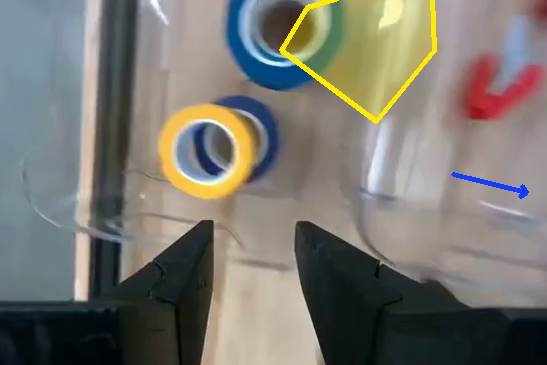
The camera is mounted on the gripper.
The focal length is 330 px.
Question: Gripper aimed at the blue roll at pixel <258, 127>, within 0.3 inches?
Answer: no

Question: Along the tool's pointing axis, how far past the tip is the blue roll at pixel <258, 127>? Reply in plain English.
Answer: Roughly 5.0 inches ahead of the tips.

